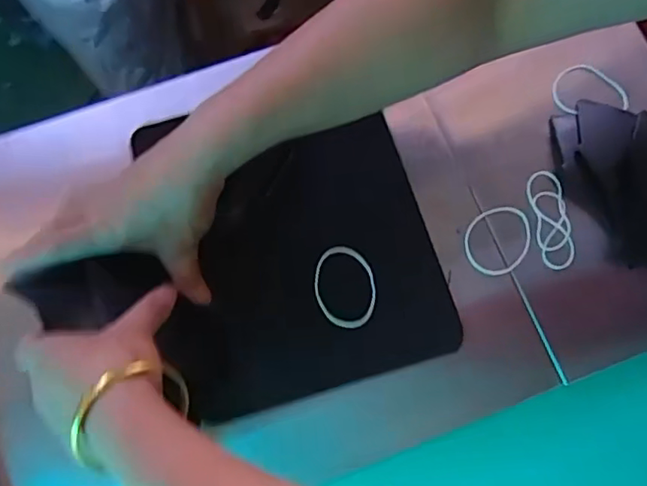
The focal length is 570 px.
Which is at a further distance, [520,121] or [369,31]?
[520,121]

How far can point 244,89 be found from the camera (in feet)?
1.188

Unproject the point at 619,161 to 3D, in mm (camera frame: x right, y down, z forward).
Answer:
(241, -66, 471)

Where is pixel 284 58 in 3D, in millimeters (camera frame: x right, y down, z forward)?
(-25, -117, 360)

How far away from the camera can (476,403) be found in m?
0.486

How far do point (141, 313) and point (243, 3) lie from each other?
2.826 feet

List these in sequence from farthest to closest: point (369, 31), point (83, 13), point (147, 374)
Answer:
point (83, 13), point (369, 31), point (147, 374)

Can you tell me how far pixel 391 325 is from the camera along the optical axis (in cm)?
50.7

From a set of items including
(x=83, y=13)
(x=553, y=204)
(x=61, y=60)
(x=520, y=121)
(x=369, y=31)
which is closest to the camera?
(x=369, y=31)

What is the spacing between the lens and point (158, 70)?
1.123 metres

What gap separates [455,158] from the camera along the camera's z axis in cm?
55.4

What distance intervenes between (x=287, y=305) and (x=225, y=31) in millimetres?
779

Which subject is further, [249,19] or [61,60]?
[61,60]

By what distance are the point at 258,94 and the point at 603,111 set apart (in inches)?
11.96

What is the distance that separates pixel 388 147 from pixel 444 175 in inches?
4.45

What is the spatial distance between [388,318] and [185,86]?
26.9 cm

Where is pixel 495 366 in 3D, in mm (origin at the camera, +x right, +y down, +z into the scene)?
(148, 106, 494)

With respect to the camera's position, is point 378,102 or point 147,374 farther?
point 378,102

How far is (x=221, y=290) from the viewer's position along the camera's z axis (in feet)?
1.619

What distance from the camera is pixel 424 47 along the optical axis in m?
0.346

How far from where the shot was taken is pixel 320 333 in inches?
20.17

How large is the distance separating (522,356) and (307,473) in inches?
8.09

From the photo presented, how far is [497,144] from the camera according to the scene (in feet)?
1.778
